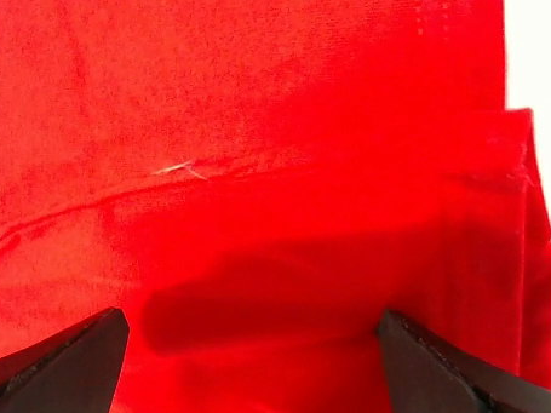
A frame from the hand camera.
Prompt: How far off are the gripper fingertips from the red cloth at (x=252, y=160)?
A: 0.049 m
B: 0.033 m
Response: A

